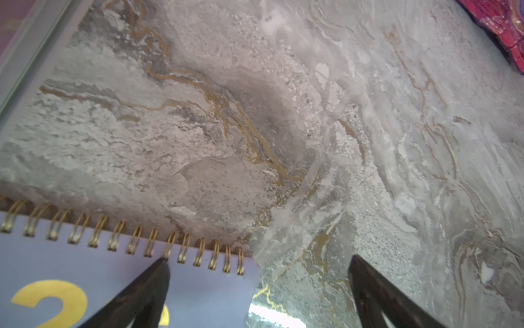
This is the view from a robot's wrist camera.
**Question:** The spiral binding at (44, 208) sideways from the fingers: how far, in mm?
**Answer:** Left 112 mm

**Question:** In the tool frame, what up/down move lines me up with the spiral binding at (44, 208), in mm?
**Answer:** Up 24 mm

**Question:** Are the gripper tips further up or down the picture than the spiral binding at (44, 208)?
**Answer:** Down

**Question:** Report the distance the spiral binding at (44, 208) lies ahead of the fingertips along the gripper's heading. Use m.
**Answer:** Approximately 0.012 m

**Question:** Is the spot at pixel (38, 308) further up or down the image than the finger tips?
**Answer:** Down

